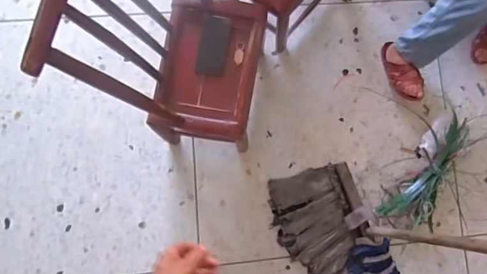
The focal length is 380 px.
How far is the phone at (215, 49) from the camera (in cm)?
105.4
